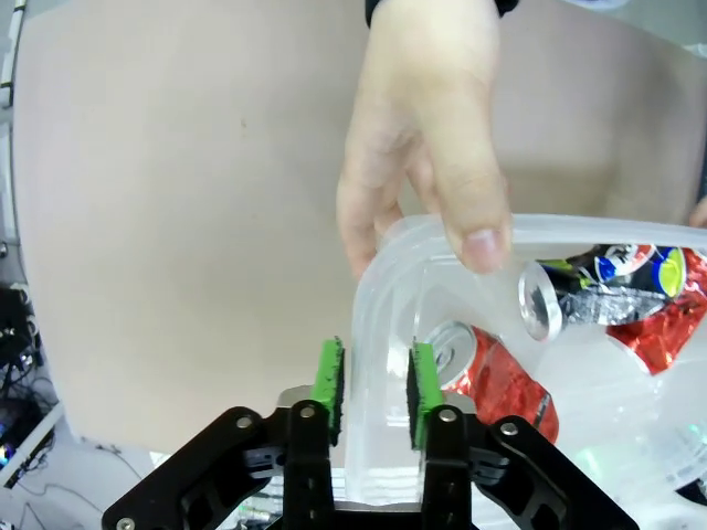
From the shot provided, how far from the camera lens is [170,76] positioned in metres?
0.344

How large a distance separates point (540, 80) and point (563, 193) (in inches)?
4.91

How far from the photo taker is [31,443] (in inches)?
47.90

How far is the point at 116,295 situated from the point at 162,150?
0.180m

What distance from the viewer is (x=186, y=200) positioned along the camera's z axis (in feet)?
1.260

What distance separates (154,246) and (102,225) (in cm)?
7.2

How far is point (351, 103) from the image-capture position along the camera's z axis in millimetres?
359

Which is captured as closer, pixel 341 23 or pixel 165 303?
pixel 341 23

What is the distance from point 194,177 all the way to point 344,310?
209 millimetres

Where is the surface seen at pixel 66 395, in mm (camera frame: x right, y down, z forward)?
(-421, 183, 462)

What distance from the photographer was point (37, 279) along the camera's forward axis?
1.333 feet

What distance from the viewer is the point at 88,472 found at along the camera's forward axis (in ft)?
5.471

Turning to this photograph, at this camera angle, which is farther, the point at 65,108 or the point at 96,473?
the point at 96,473

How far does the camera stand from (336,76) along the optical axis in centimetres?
35.1

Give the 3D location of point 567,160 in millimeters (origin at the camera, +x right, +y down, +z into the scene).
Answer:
(229, -118, 377)

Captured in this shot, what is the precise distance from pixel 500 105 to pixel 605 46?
6.32 inches

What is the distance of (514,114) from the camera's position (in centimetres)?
36.2

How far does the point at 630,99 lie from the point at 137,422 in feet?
2.454

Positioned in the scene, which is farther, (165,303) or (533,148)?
(165,303)

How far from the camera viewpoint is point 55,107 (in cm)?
34.3

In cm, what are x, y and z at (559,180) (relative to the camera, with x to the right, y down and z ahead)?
(22.1, -9.7, 38.4)
